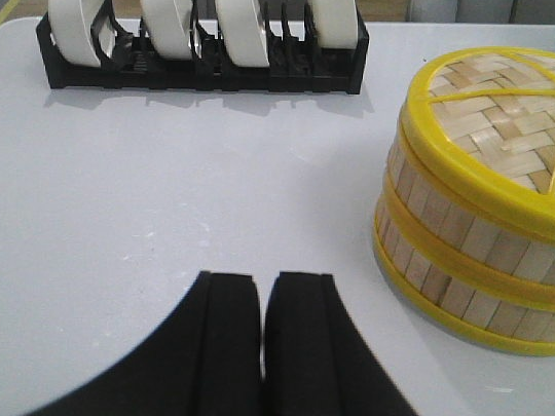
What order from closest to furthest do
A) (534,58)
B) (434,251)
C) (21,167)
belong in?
(434,251) → (534,58) → (21,167)

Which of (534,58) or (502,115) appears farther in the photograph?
(534,58)

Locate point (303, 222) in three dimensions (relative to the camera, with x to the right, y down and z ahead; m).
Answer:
(0.026, 0.014, 0.492)

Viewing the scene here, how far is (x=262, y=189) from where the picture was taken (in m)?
0.524

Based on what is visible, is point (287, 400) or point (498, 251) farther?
point (498, 251)

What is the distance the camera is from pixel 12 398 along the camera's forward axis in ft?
1.138

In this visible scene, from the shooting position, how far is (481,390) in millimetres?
375

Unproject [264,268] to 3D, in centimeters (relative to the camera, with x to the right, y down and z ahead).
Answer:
(-1.1, 5.3, 44.5)

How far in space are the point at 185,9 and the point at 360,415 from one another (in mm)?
663

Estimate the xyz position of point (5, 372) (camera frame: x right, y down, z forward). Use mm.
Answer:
(-194, 117, 360)

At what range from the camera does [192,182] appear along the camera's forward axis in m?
0.525

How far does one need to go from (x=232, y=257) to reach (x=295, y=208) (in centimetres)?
9.1

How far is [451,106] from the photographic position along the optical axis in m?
0.374

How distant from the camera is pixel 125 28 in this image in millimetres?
779

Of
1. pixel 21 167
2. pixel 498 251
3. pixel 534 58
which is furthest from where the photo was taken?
pixel 21 167

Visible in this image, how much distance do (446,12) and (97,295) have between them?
83.4cm

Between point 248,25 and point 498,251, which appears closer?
point 498,251

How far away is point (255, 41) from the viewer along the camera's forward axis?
2.046 feet

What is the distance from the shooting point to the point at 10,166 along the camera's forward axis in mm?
525

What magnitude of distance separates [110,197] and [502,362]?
37.5 cm

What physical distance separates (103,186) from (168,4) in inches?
9.78

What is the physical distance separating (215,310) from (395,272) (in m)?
0.352

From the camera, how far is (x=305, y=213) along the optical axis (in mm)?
502
